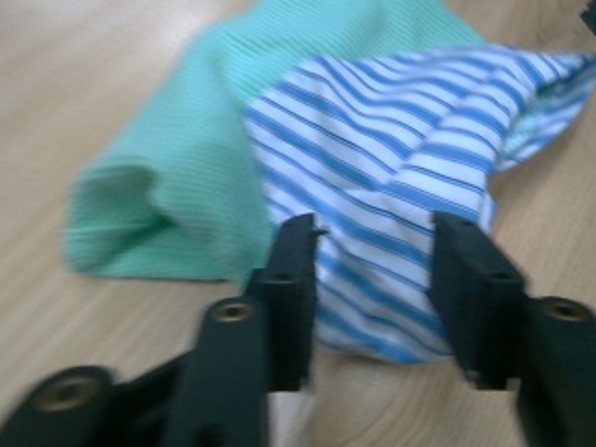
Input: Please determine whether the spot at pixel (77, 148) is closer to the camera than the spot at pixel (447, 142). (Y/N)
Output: N.
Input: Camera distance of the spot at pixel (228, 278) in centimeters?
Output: 13.9 cm.
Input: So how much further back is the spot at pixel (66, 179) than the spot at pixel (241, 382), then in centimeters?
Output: 11.5 cm.
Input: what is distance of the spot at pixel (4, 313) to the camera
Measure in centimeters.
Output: 14.6 cm.
